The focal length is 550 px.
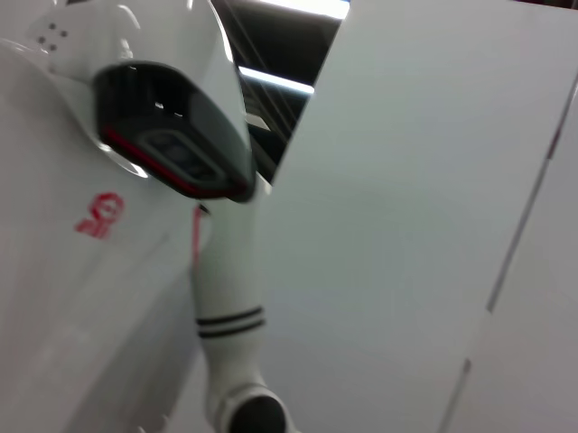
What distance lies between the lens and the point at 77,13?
31.7cm

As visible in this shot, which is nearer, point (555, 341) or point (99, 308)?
point (99, 308)

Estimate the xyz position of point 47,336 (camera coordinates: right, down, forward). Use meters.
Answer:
(-0.145, 0.069, 0.323)

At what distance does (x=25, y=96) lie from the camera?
0.829 feet

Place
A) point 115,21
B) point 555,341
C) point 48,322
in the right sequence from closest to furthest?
1. point 115,21
2. point 48,322
3. point 555,341

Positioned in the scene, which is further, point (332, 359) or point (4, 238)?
point (332, 359)

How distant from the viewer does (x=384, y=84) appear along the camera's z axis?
909 millimetres

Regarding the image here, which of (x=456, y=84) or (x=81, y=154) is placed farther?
(x=456, y=84)

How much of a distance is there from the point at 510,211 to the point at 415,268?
0.16 meters

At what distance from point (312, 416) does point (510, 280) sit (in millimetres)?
350

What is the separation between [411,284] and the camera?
82.3cm

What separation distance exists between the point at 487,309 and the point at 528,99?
0.32 meters

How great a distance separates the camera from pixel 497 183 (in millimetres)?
822

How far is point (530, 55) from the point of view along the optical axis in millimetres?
847

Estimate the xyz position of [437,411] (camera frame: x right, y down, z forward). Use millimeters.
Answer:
(200, 272, 773)

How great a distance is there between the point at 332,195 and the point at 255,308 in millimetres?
401

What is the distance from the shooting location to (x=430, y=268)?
0.82 m

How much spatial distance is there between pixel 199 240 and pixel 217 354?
115 millimetres

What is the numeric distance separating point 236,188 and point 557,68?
26.20 inches

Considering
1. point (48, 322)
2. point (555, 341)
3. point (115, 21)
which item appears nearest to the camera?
point (115, 21)

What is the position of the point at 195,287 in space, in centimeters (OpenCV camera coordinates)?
(-9.3, 6.5, 51.4)

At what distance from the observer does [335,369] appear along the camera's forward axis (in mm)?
827

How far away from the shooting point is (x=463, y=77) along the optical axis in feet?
2.86
